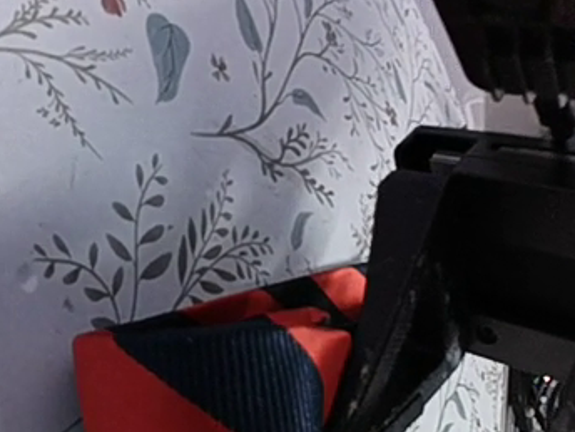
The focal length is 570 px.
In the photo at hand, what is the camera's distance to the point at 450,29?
111 millimetres

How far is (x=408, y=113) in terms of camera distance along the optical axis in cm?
38.9

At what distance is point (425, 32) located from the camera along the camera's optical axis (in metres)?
0.539

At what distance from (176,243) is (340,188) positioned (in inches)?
4.55

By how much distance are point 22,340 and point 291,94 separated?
0.161 meters

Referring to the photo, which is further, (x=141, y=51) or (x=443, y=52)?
(x=443, y=52)

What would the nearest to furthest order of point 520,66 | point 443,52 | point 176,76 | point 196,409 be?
point 196,409 → point 520,66 → point 176,76 → point 443,52

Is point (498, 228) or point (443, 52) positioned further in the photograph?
point (443, 52)

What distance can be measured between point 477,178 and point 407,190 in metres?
0.018

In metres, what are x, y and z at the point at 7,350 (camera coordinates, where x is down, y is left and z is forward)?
(0.025, 0.053, 0.097)

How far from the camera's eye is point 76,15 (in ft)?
0.448

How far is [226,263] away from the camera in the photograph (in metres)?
0.163

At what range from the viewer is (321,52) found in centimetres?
27.6

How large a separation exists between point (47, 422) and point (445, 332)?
10.8cm

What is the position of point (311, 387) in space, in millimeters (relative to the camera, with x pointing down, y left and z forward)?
(29, -4, 93)

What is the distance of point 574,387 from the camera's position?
0.322ft

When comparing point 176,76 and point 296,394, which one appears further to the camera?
point 176,76

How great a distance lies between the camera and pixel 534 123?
0.490 feet

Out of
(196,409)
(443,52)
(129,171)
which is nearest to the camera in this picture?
(196,409)

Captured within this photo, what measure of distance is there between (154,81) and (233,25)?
0.062m

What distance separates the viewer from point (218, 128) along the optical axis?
18.0 centimetres

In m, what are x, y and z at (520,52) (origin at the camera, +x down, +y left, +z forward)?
(-0.034, -0.047, 0.107)

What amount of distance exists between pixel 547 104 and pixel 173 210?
0.336 ft
